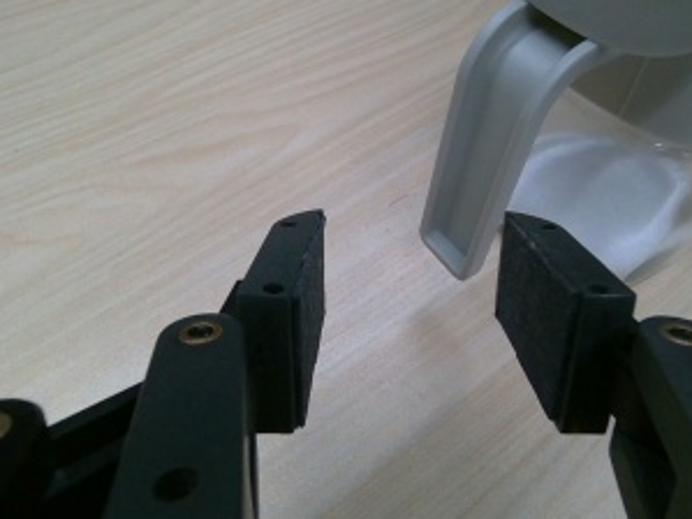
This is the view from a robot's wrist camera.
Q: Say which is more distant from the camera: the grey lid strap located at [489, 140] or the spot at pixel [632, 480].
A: the grey lid strap located at [489, 140]
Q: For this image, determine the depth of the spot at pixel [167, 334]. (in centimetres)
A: roughly 7.6 centimetres
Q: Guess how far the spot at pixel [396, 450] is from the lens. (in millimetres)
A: roughly 141 millimetres
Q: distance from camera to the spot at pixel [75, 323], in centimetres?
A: roughly 16.8 centimetres
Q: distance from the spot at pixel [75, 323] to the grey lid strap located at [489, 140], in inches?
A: roughly 5.5 inches
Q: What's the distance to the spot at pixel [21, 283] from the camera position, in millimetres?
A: roughly 177 millimetres
